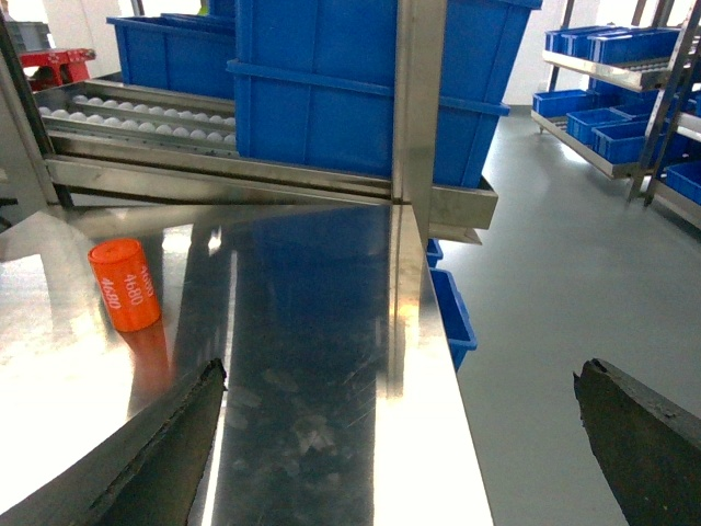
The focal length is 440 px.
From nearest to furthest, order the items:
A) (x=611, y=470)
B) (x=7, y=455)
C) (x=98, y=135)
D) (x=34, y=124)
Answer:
(x=611, y=470), (x=7, y=455), (x=34, y=124), (x=98, y=135)

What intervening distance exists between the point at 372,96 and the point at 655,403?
0.746 metres

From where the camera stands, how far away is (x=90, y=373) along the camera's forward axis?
39.4 cm

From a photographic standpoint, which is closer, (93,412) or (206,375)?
(206,375)

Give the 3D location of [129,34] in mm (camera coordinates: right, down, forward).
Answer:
(-591, -616, 1120)

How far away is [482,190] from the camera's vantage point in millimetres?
821

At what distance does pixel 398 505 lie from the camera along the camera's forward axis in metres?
0.291

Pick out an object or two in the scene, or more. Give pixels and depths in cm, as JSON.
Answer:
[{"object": "steel table", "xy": [319, 363], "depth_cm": 41.0}]

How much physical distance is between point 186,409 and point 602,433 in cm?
8.5

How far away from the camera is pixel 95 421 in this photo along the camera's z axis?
347 millimetres

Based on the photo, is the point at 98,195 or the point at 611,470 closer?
the point at 611,470

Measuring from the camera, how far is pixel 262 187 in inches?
29.91

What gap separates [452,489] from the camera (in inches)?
11.84

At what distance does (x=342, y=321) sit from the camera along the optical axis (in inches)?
18.36

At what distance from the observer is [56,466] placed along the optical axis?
31.3 cm

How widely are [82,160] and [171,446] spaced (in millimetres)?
818

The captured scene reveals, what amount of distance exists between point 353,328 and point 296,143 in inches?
18.29

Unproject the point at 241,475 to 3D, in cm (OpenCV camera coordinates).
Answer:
(-8.3, 14.4, 30.9)
